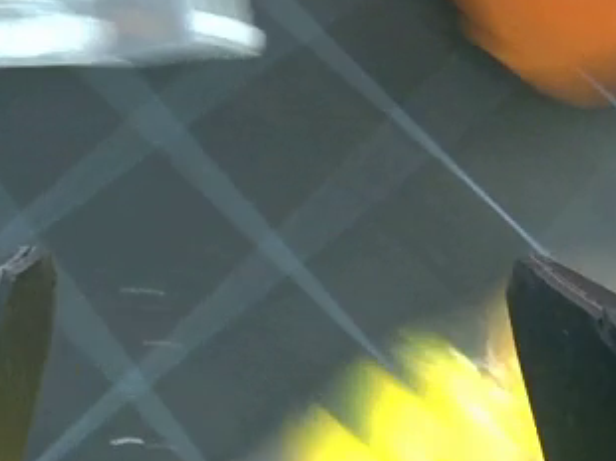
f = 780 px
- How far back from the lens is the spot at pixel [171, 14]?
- About 47.4 centimetres.
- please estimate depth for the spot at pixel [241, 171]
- About 44.8 centimetres.
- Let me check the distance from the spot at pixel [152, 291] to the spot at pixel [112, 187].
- About 6.5 centimetres.
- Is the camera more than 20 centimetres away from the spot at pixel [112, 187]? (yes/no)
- Yes.
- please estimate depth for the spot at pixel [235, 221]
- About 43.9 centimetres.
